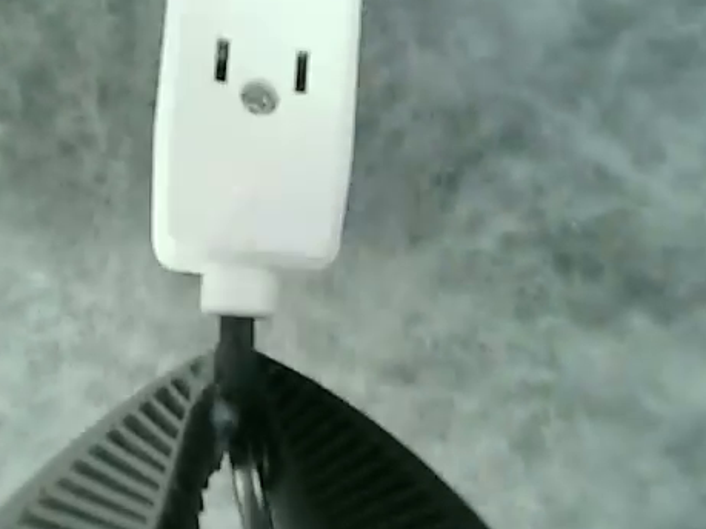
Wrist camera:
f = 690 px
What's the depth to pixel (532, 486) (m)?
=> 0.171
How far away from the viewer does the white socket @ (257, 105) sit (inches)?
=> 4.5
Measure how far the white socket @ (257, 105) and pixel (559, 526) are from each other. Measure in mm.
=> 129
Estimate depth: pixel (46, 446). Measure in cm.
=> 16.3
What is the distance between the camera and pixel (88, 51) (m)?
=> 0.130
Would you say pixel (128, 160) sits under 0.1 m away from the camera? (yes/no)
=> no
